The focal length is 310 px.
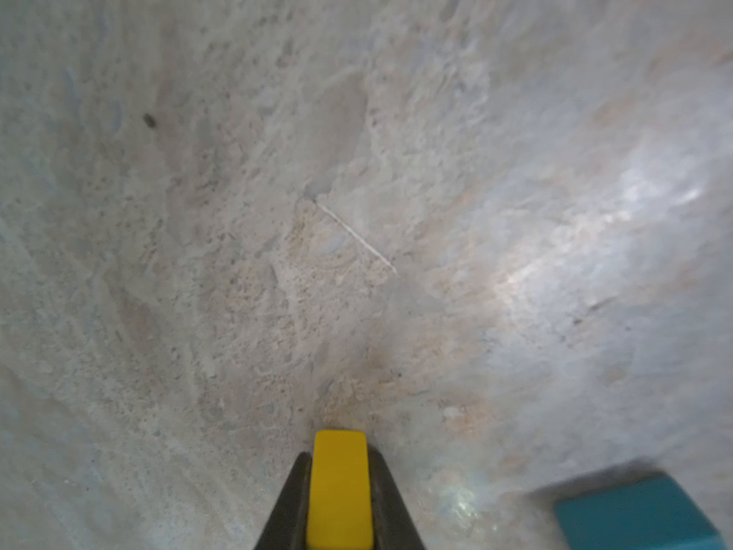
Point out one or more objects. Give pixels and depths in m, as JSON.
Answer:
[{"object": "yellow building block", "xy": [338, 497], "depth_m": 0.069}]

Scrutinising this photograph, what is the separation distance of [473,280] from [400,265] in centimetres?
1.6

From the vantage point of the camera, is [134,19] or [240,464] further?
[240,464]

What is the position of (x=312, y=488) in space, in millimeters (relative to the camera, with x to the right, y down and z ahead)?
(-13, 47, 70)

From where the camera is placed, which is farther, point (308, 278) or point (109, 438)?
point (109, 438)

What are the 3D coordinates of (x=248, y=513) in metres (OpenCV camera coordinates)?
(-0.043, 0.081, 0.106)

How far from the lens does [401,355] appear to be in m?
0.078

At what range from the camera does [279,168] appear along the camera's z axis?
6.6 centimetres

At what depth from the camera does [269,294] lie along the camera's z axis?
76mm

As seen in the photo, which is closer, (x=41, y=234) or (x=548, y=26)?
(x=548, y=26)

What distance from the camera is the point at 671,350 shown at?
7.1cm

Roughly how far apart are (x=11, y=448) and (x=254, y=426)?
0.111 metres

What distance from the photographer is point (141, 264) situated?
77 mm

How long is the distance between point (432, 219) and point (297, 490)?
0.068 meters

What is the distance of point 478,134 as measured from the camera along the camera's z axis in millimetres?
61

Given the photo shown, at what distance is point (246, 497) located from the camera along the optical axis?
103 millimetres

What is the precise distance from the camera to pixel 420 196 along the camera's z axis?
6.6 centimetres

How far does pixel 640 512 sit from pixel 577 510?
1.3cm
